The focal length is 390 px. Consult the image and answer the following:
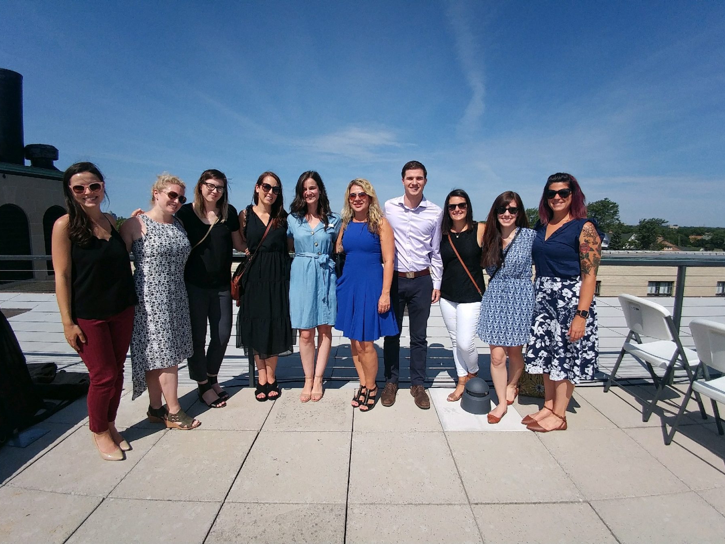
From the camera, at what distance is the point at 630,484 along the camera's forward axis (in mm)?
2188

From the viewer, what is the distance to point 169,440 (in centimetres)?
272

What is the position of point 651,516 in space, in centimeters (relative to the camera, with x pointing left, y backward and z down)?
(-148, -195, 125)

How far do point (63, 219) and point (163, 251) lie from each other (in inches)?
22.0

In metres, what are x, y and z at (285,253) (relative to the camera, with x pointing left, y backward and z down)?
(0.62, -3.15, -0.15)

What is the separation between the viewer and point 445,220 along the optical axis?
306 cm

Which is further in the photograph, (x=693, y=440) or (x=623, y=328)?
(x=623, y=328)

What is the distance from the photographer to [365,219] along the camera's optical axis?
300cm

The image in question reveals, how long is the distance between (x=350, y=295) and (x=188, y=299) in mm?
1215

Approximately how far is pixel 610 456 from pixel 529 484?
2.28 ft

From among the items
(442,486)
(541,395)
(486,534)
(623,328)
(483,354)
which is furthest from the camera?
(623,328)

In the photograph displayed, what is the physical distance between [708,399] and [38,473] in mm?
5054

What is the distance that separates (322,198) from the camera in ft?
10.3

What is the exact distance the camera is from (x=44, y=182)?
45.0ft

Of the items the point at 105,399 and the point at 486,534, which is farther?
the point at 105,399

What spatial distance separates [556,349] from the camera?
8.74 ft

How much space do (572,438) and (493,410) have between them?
549 mm

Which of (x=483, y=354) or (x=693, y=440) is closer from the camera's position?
(x=693, y=440)

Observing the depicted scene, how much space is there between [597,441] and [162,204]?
3397 millimetres

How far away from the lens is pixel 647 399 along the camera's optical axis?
10.8 feet

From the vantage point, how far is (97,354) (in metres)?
2.40

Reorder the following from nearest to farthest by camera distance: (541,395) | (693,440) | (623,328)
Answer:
(693,440)
(541,395)
(623,328)

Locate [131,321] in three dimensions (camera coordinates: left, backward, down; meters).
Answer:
(1.51, -2.56, 0.33)
